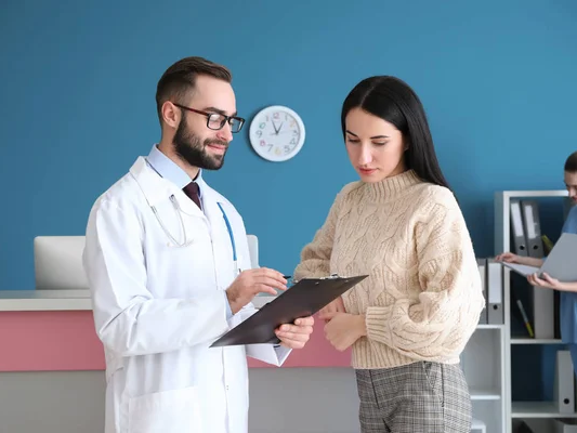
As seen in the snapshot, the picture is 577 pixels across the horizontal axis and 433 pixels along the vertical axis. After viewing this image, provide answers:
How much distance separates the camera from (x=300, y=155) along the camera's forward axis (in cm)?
462

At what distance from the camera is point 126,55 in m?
4.62

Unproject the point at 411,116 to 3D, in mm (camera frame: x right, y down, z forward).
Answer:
(272, -221, 1583)

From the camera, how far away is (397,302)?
1537 millimetres

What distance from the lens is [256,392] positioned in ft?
8.18

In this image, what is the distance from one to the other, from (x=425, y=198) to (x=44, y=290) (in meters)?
1.83

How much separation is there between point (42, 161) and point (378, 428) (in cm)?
358

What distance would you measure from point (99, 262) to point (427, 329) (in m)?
0.71

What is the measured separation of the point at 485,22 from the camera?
4601 millimetres

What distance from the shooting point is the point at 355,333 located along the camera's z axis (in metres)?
1.61

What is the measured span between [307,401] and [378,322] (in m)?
1.02

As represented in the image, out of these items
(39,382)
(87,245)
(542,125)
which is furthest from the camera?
(542,125)

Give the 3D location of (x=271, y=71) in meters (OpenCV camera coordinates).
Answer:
(-0.11, -0.92, 4.60)

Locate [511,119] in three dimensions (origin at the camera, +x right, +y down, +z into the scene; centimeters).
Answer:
(143, -62, 459)

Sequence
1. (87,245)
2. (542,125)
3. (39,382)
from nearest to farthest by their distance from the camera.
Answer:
(87,245) → (39,382) → (542,125)

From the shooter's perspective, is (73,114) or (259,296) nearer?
(259,296)

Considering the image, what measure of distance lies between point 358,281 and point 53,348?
4.43ft

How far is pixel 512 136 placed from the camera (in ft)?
15.1

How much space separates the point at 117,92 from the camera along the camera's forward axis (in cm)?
462

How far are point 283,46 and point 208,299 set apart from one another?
3.30 metres

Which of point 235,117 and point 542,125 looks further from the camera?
point 542,125

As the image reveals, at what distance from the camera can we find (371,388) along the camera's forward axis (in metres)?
1.62

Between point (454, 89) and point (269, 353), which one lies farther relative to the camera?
point (454, 89)
